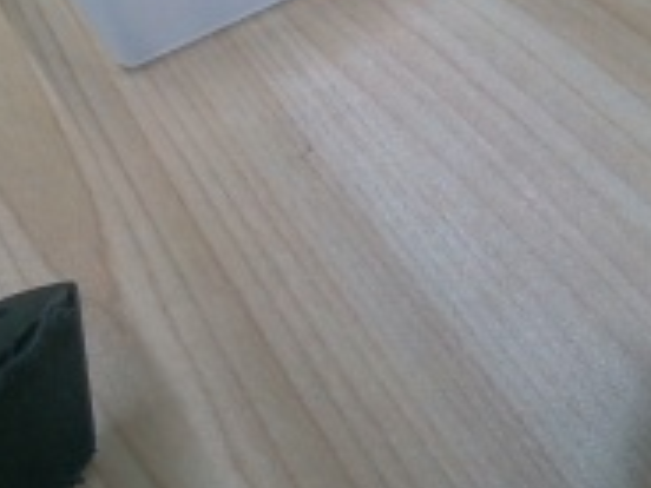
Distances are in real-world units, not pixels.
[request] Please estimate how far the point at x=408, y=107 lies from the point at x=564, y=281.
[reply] Around 3.8 centimeters
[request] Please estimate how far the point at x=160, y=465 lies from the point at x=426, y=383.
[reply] Around 3.6 centimeters
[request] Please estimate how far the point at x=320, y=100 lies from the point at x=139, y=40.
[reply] Around 3.1 centimeters
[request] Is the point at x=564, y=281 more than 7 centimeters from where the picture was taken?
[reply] Yes
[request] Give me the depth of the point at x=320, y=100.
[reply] Around 12.6 centimeters
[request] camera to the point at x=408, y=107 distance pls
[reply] Around 12.5 centimeters
